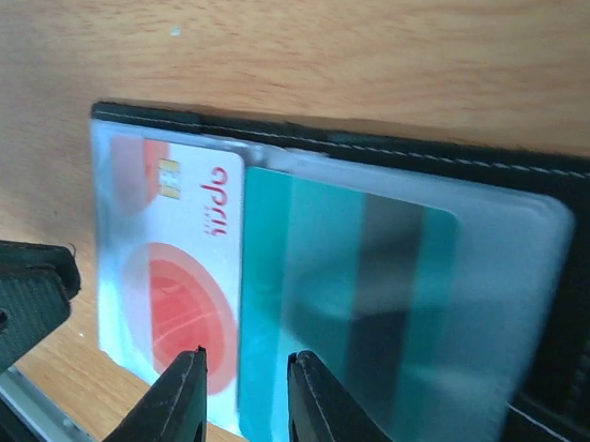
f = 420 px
**Question:** What planar move lines the claw up with the teal credit card at x=348, y=269, no forward motion in mm?
**Answer:** right by 21 and up by 25

**Question:** Does the card holder at x=555, y=386 appear on the left or right relative to the tool tip?
**Answer:** right

